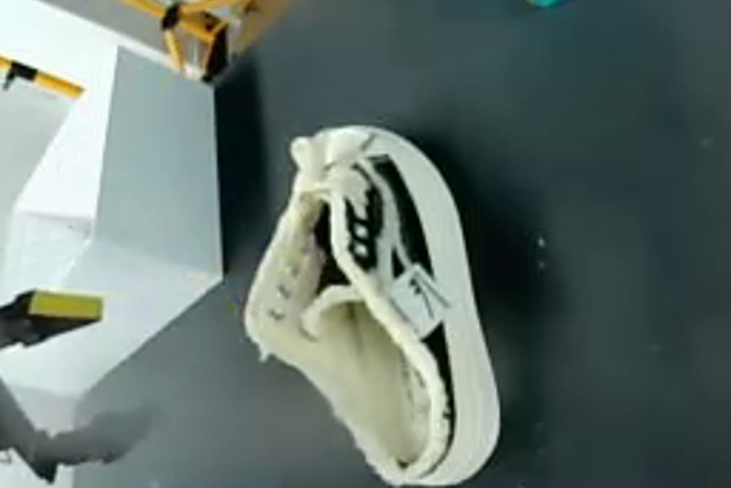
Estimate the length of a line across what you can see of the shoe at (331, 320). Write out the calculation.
True size ≈ 13.6 cm
Endpoints: (251, 338), (472, 289)
Apparent size = sqrt((472 - 251)^2 + (338 - 289)^2) = 226 px
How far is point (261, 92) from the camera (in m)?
0.632
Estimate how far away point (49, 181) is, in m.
0.834
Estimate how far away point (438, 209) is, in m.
0.374
